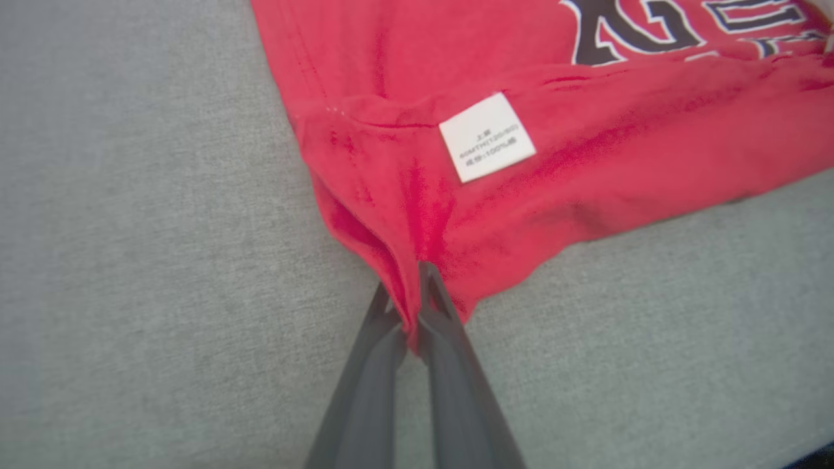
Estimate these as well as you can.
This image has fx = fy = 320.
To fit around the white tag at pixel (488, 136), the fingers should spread 3.0 centimeters.
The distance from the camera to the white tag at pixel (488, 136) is 12.1 centimeters.
